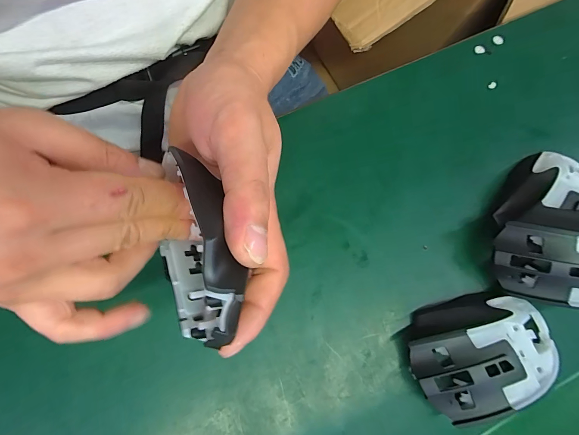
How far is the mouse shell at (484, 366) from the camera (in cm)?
23.1
